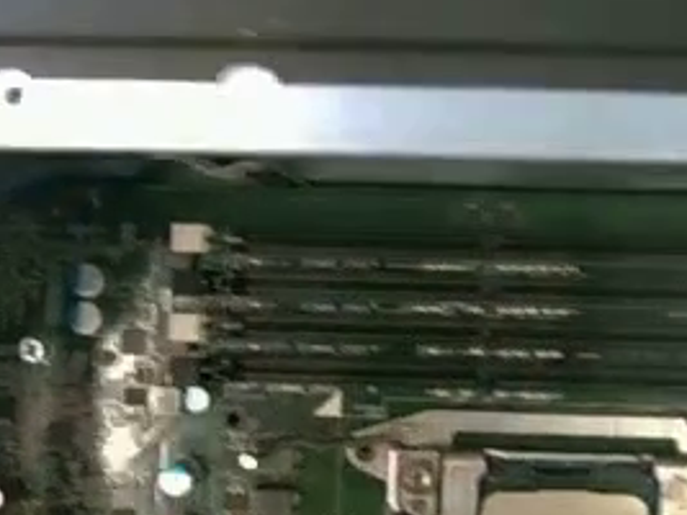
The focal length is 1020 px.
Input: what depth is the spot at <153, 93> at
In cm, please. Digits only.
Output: 10.0
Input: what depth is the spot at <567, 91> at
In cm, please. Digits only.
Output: 9.8
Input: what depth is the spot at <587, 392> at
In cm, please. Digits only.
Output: 24.7
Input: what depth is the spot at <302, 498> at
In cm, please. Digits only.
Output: 25.0
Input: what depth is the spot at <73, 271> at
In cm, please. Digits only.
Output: 24.9
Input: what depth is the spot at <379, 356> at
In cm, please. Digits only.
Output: 25.0
